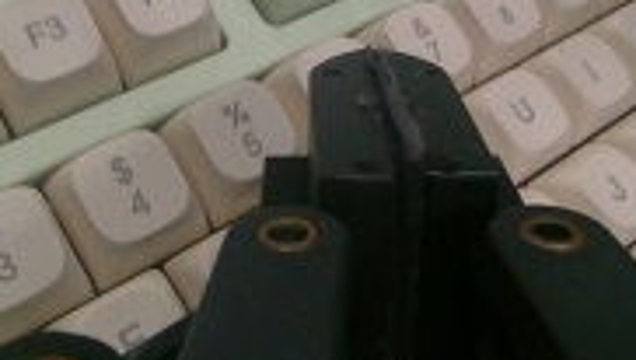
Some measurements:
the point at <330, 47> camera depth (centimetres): 12.2
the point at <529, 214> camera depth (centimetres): 7.6
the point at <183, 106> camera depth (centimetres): 11.9
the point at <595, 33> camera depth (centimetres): 14.5
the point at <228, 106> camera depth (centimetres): 11.3
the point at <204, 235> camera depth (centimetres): 11.0
